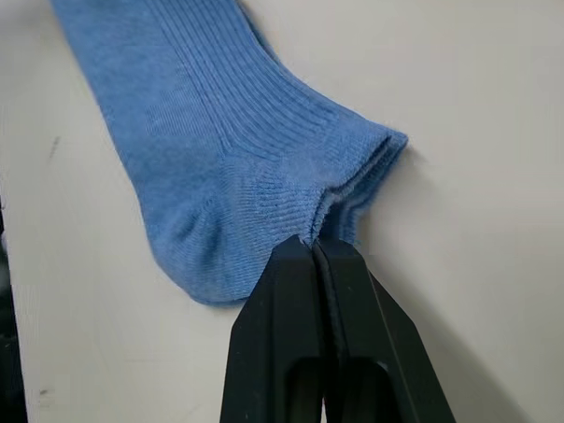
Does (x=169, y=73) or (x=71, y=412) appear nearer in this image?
(x=71, y=412)

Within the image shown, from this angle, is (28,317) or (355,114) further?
(28,317)

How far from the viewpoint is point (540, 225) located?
114 millimetres

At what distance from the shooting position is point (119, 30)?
0.627 ft

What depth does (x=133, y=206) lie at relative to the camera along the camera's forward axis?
6.57 inches

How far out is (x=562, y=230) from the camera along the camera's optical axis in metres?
0.112

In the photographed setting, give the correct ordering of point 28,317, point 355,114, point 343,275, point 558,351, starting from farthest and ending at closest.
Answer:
point 28,317 → point 355,114 → point 558,351 → point 343,275

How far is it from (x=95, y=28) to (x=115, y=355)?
6.67 inches

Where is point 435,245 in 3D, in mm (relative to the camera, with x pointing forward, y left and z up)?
(119, -50, -11)

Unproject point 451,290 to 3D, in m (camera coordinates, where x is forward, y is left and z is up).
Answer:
(0.114, -0.053, -0.025)

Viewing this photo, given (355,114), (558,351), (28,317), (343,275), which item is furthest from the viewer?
(28,317)

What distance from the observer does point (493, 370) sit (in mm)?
104

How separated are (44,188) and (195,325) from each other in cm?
12.4

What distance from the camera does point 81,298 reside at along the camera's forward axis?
15.9 centimetres

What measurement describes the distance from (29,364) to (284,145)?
0.145 m

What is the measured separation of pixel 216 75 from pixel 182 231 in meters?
0.073

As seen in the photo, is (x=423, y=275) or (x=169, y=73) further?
(x=169, y=73)

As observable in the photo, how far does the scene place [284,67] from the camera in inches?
6.36

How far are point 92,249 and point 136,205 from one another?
0.029 metres

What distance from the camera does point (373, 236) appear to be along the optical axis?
0.124m

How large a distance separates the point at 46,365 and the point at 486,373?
16.8 cm

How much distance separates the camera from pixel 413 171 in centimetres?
12.8

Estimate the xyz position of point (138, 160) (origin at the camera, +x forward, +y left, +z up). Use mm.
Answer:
(157, 62, 22)
